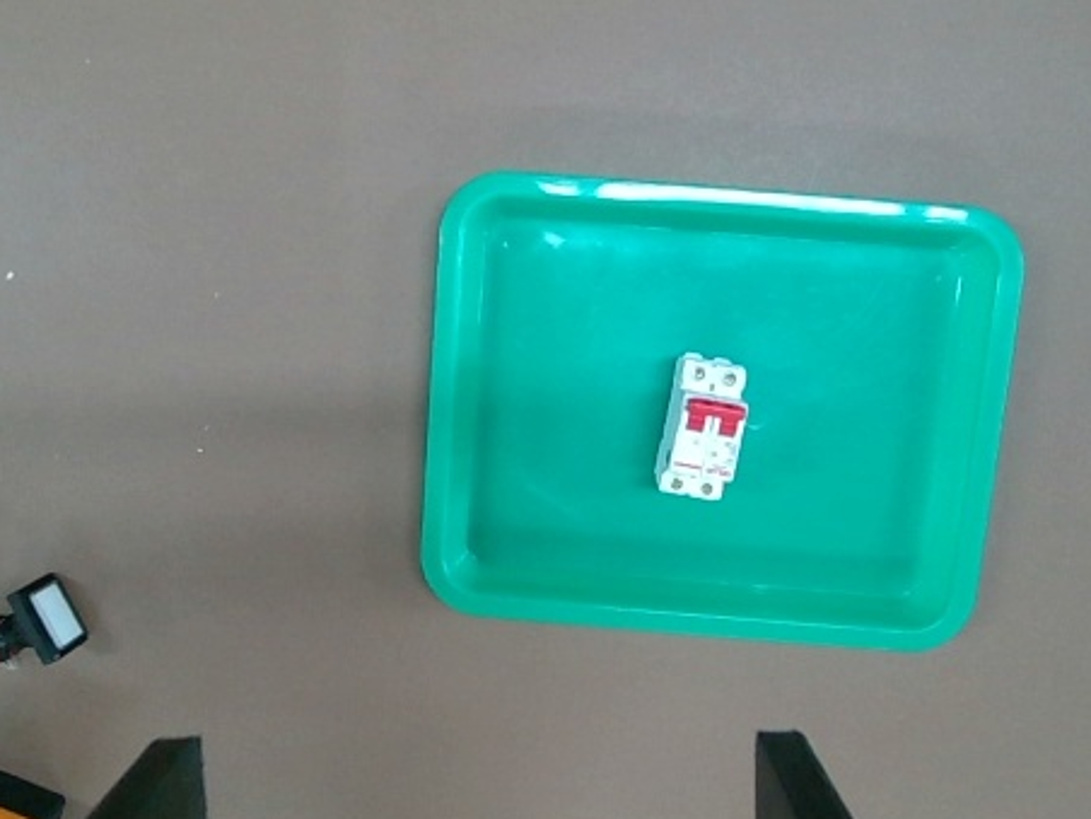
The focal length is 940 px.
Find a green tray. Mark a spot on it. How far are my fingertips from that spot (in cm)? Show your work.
Where the fingertips would meet: at (480, 750), depth ≈ 16.4 cm
Green tray: at (488, 433), depth ≈ 57.9 cm
Ahead = object depth - fingertip depth = 57.9 - 16.4 = 41.5 cm
Right of the fingertips ≈ -2.2 cm
Down from the fingertips ≈ -4.5 cm
Distance = √(ahead² + right² + down²) = √(41.5² + (-2.2)² + (-4.5)²) = 41.8 cm
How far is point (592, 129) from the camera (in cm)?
54.7
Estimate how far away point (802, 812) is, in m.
0.122
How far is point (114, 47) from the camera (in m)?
0.553
